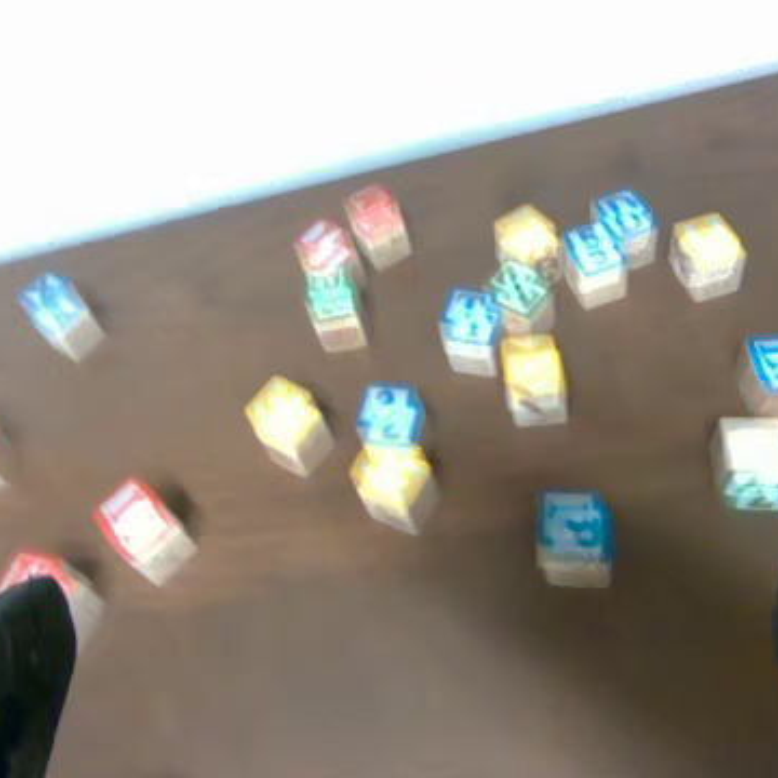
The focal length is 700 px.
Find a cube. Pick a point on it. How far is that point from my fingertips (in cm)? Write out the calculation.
Where the fingertips would meet: pixel (417, 643), depth: about 9.5 cm
Cube: pixel (578, 519), depth: about 33.4 cm
Ahead = object depth - fingertip depth = 33.4 - 9.5 = 23.9 cm
Right of the fingertips: about 7.6 cm
Down from the fingertips: about 2.9 cm
Straight-line distance = sqrt(ahead^2 + right^2 + down^2) = sqrt(23.9^2 + 7.6^2 + 2.9^2) = 25.2 cm
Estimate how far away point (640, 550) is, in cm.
35.1
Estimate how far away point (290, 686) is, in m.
0.339
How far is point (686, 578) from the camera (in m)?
0.339
